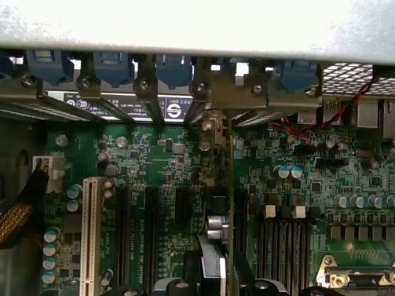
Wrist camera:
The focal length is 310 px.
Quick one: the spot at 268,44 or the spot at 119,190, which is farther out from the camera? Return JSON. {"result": "spot at 119,190"}
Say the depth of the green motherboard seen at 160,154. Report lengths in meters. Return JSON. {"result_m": 0.22}
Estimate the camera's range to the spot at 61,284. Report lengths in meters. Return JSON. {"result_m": 0.21}
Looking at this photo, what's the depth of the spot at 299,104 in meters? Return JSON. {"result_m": 0.12}
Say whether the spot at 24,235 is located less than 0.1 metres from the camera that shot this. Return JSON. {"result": false}
